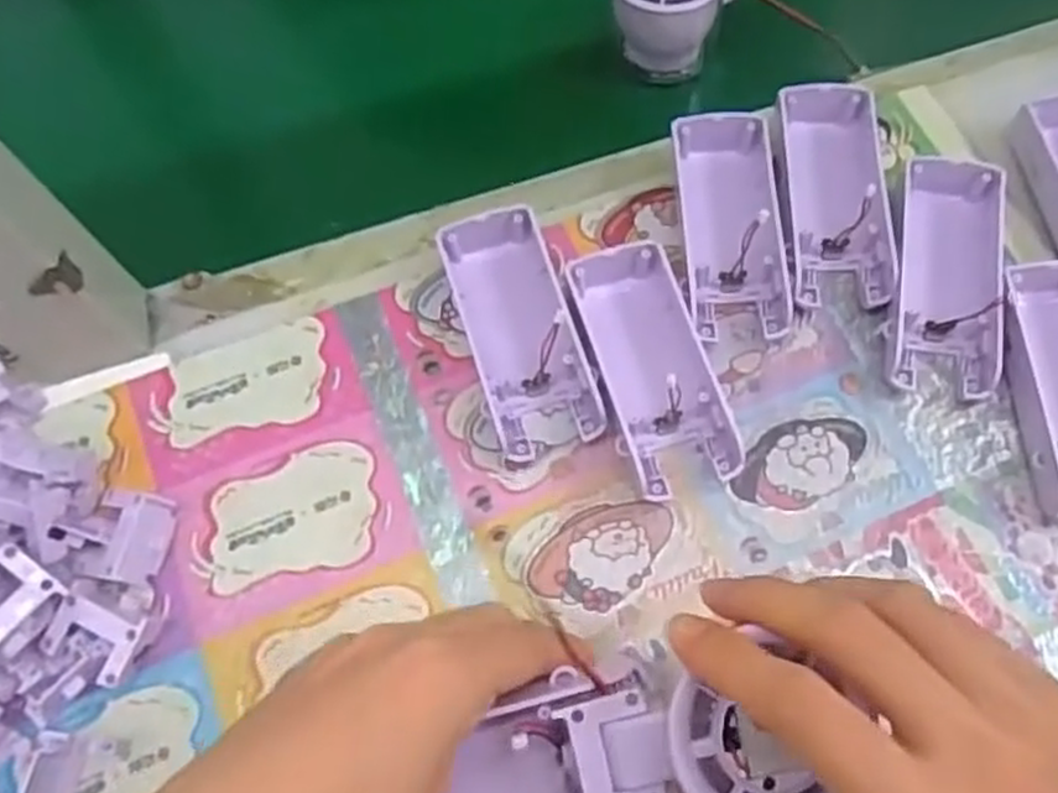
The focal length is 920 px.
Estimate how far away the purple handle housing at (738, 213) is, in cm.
41.4
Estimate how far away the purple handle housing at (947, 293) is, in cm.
40.5
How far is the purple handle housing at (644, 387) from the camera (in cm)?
39.0
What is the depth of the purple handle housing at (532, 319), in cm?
39.4
